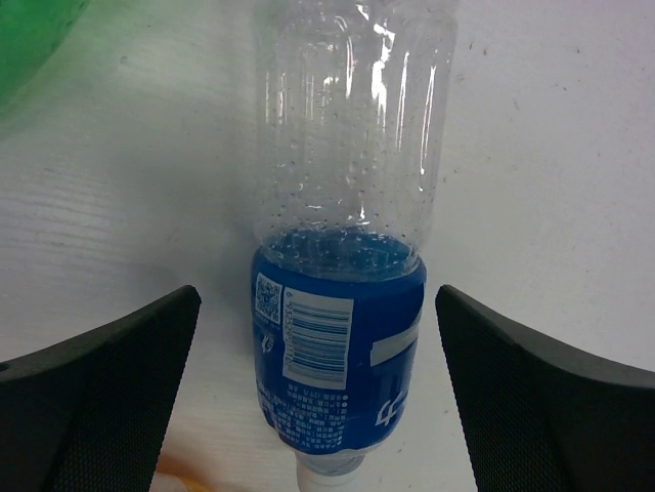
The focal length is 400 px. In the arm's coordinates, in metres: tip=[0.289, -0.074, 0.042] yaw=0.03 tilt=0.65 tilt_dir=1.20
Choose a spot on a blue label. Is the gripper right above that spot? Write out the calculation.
Blue label: pixel (335, 342)
Spot straight below the gripper: (312, 315)
Error right in the image ~ 0.001 m
Error up in the image ~ 0.001 m
Image right, in the arm's axes = (cos(yaw), sin(yaw)) = (cos(0.03), sin(0.03)) = (1.000, 0.030)
Image up, in the arm's axes = (-sin(yaw), cos(yaw)) = (-0.030, 1.000)
Move = error right * image right + error up * image up = 0.001 * (1.000, 0.030) + 0.001 * (-0.030, 1.000) = (0.001, 0.001) m
New position = tip + move = (0.289, -0.074) + (0.001, 0.001) = (0.290, -0.073) m
Length of the move = sqrt(0.001**2 + 0.001**2) = 0.001 m
Lined up (within 0.02 m)? 0.001 < 0.02, so yes
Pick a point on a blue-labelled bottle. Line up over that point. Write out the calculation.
Blue-labelled bottle: pixel (353, 72)
Spot straight below the gripper: (312, 315)
Error right in the image ~ 0.026 m
Error up in the image ~ 0.090 m
Image right, in the arm's axes = (cos(yaw), sin(yaw)) = (cos(0.03), sin(0.03)) = (1.000, 0.030)
Image up, in the arm's axes = (-sin(yaw), cos(yaw)) = (-0.030, 1.000)
Move = error right * image right + error up * image up = 0.026 * (1.000, 0.030) + 0.090 * (-0.030, 1.000) = (0.023, 0.091) m
New position = tip + move = (0.289, -0.074) + (0.023, 0.091) = (0.312, 0.017) m
Length of the move = sqrt(0.023**2 + 0.091**2) = 0.094 m
Already lined up (within 0.02 m)? 0.094 >= 0.02, so no
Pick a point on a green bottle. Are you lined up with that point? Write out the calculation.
Green bottle: pixel (35, 26)
Spot straight below the gripper: (312, 315)
Error right in the image ~ -0.076 m
Error up in the image ~ 0.093 m
Image right, in the arm's axes = (cos(yaw), sin(yaw)) = (cos(0.03), sin(0.03)) = (1.000, 0.030)
Image up, in the arm's axes = (-sin(yaw), cos(yaw)) = (-0.030, 1.000)
Move = error right * image right + error up * image up = -0.076 * (1.000, 0.030) + 0.093 * (-0.030, 1.000) = (-0.079, 0.091) m
New position = tip + move = (0.289, -0.074) + (-0.079, 0.091) = (0.210, 0.017) m
Length of the move = sqrt((-0.079)**2 + 0.091**2) = 0.121 m
Lined up (within 0.02 m)? 0.121 >= 0.02, so no
